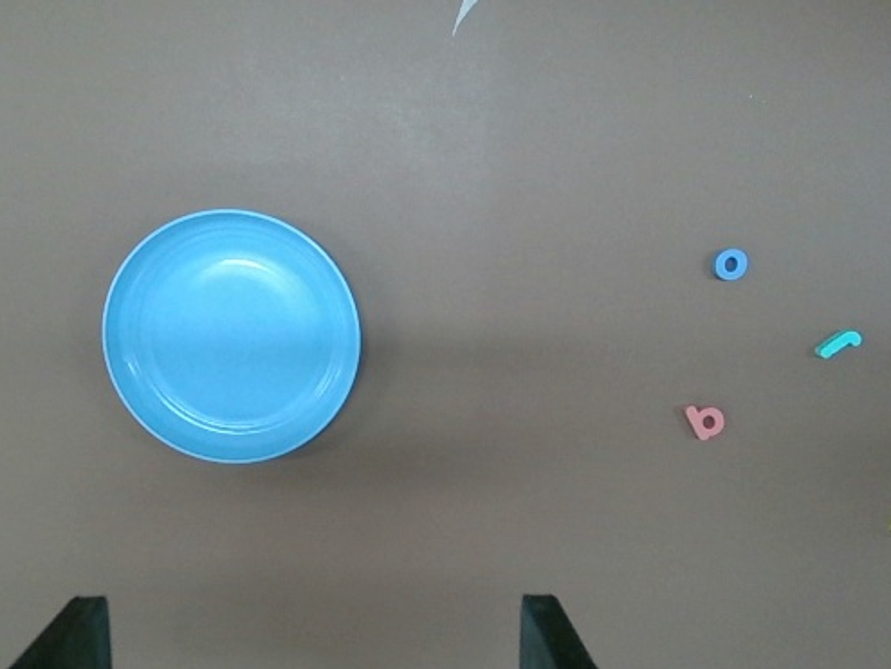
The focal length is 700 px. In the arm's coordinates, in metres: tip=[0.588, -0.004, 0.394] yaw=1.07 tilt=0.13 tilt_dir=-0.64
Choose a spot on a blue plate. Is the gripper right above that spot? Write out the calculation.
Blue plate: at (231, 334)
Going straight down, the gripper lands at: (355, 323)
Gap right in the image ≈ -0.097 m
Gap up in the image ≈ -0.010 m
Image right, in the arm's axes = (cos(yaw), sin(yaw)) = (cos(1.07), sin(1.07)) = (0.480, 0.877)
Image up, in the arm's axes = (-sin(yaw), cos(yaw)) = (-0.877, 0.480)
Move = gap right · image right + gap up · image up = -0.097 · (0.480, 0.877) + (-0.010) · (-0.877, 0.480) = (-0.038, -0.090) m
New position = tip + move = (0.588, -0.004) + (-0.038, -0.090) = (0.550, -0.094) m
Distance to move = √((-0.038)² + (-0.090)²) = 0.098 m
Lined up (within 0.02 m)? 0.098 ≥ 0.02, so no
